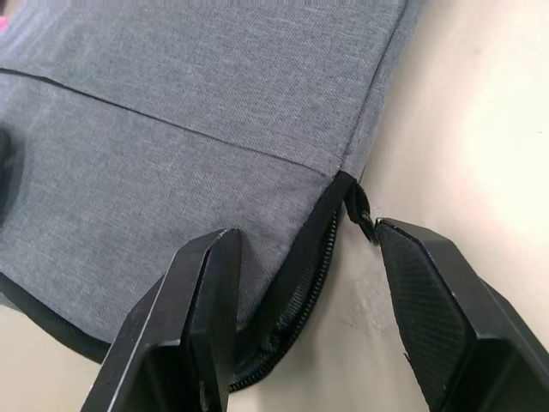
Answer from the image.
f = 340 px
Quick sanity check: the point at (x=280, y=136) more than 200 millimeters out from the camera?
no

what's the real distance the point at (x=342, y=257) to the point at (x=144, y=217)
67 millimeters

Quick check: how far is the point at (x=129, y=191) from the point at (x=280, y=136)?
55 millimeters

